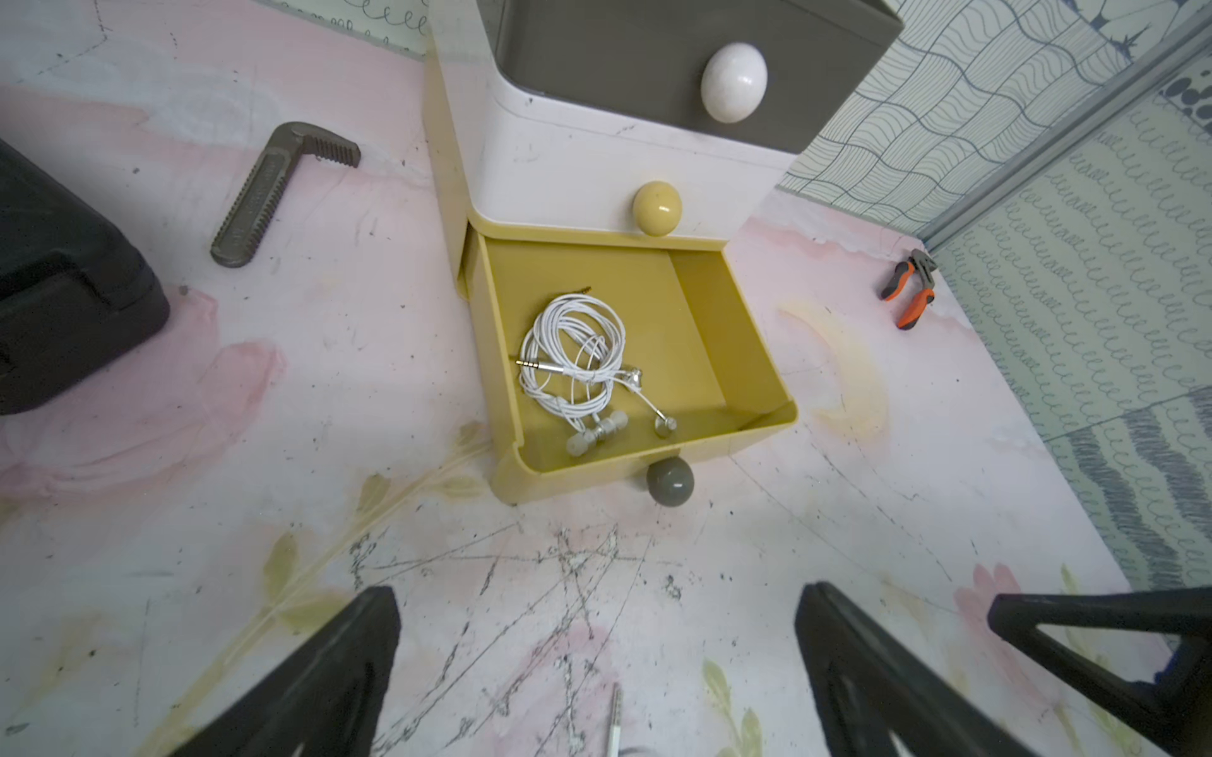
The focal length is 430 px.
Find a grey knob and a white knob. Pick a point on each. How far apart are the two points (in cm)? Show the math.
Grey knob: at (671, 479), depth: about 24.9 cm
White knob: at (734, 77), depth: about 18.3 cm
Offset in the image plane: about 17.9 cm
Depth offset = 24.9 - 18.3 = 6.6 cm
Total distance = sqrt(offset in the image plane^2 + depth offset^2) = sqrt(17.9^2 + 6.6^2) = 19.1 cm
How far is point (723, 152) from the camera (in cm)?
24.2
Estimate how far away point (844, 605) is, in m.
0.084
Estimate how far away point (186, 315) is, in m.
0.225
